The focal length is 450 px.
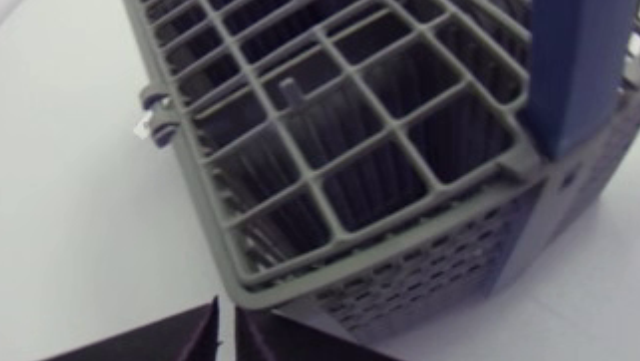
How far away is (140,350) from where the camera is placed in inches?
2.52

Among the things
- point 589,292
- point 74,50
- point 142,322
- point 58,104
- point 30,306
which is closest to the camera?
point 589,292

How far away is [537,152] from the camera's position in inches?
3.44

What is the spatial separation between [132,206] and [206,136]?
16.6cm

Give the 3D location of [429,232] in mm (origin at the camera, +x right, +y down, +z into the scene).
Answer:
(24, 11, 95)

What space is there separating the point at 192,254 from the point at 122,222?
0.183ft

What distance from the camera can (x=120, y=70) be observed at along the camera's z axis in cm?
31.4

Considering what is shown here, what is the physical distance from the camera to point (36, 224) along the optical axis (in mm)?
265

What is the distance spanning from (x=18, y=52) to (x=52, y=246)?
269 mm

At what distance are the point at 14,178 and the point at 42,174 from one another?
3.4 centimetres

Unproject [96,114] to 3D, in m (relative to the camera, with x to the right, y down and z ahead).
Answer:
(-0.161, -0.050, 0.298)

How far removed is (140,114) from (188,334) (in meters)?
0.242

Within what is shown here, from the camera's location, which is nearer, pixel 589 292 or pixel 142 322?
pixel 589 292

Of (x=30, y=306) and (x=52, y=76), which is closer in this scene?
(x=30, y=306)

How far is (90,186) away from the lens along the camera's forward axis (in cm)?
26.6

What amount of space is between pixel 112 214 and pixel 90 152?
0.060 m

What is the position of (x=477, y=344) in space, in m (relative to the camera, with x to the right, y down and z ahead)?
(0.068, 0.066, 0.173)

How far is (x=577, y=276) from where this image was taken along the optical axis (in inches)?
6.84

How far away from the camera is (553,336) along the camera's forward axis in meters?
0.165

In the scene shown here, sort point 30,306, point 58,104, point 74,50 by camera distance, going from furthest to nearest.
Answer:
point 74,50
point 58,104
point 30,306

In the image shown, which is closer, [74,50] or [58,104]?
[58,104]

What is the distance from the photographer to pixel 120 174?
265mm

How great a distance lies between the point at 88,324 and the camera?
0.219 m
